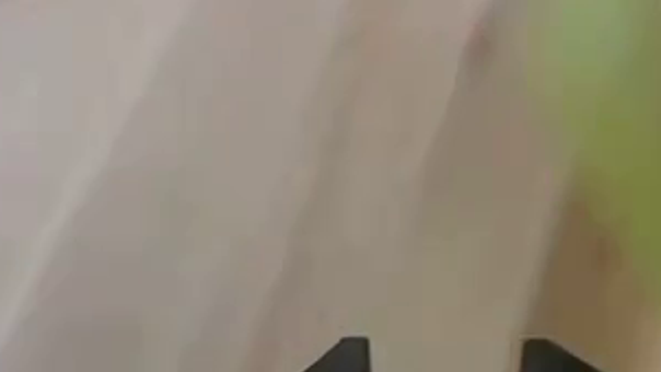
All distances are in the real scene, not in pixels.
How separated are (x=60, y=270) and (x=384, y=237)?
0.094m

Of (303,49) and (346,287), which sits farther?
(303,49)

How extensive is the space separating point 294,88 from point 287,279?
0.207 ft

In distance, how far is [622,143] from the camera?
0.753 ft

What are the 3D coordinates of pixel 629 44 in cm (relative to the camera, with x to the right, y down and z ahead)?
(10.4, -4.9, 24.4)

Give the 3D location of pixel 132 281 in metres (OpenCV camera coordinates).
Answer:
(-0.057, 0.028, 0.208)

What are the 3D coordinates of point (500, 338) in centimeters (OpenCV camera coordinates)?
(5.1, 4.5, 20.4)

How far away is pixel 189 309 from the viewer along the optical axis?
206 millimetres

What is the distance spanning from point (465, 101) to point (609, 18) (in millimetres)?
64

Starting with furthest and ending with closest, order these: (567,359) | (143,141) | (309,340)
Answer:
(143,141), (309,340), (567,359)

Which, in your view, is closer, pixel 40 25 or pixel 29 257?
pixel 29 257

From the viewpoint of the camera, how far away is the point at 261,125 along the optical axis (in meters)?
0.228

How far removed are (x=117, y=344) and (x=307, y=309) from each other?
2.13 inches

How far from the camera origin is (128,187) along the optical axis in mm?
219

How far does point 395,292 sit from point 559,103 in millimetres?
86

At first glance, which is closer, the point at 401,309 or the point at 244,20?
the point at 401,309

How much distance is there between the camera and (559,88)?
237mm

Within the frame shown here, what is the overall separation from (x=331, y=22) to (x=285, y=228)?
74 millimetres

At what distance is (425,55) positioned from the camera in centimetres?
24.0

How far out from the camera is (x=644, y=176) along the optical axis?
0.740 ft

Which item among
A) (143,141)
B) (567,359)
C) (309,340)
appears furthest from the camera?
(143,141)

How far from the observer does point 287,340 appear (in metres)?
0.203

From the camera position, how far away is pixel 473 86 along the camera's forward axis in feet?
0.774
